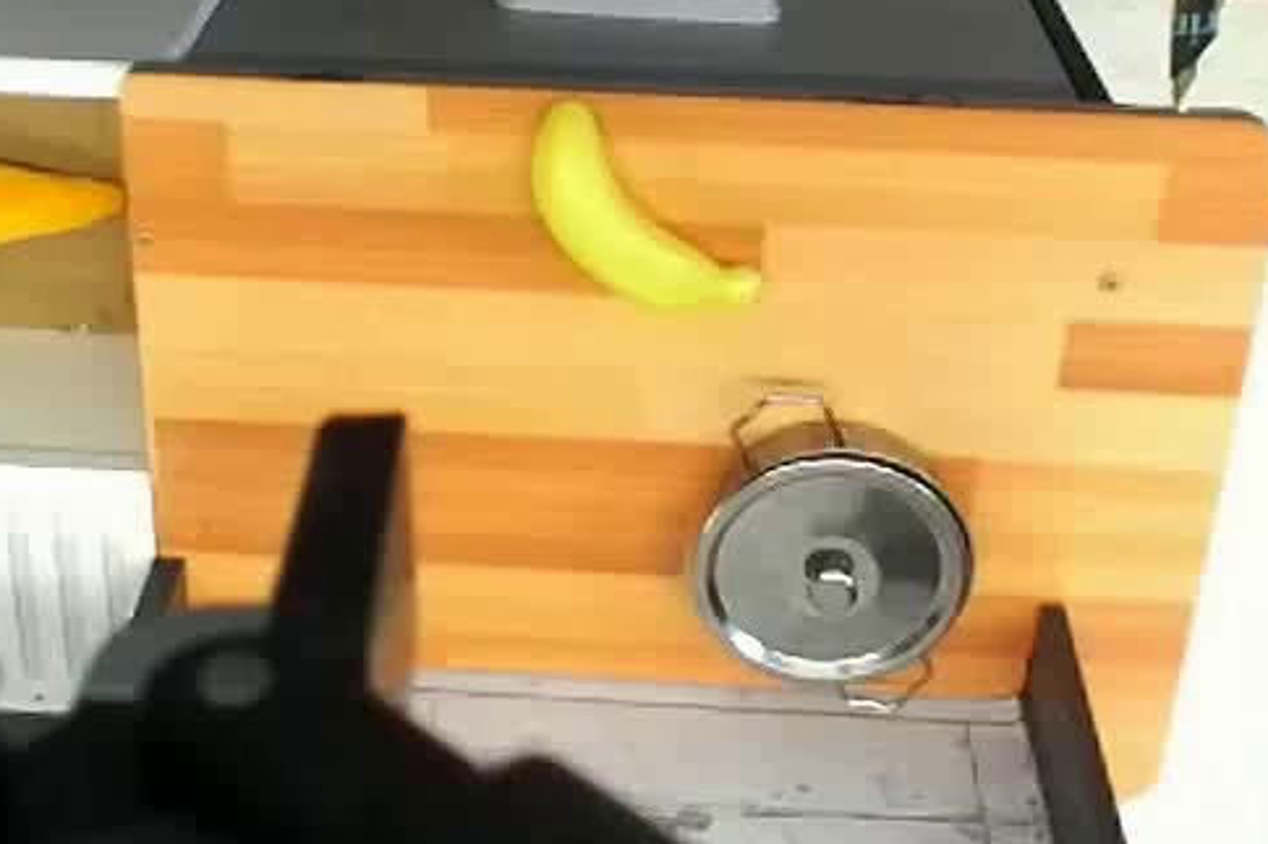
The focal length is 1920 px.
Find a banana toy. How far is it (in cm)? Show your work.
Pixel: (620, 244)
Opposite edges: (536, 141), (702, 304)
Apparent span = sqrt((702 - 536)**2 + (304 - 141)**2) = 233 px
Actual span ~ 7.8 cm
Depth = focal length * actual span / apparent span = 1920 * 7.8 / 233 = 64.3 cm
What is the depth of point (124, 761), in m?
0.111
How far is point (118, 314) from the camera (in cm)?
81.0
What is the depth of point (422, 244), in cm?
67.1
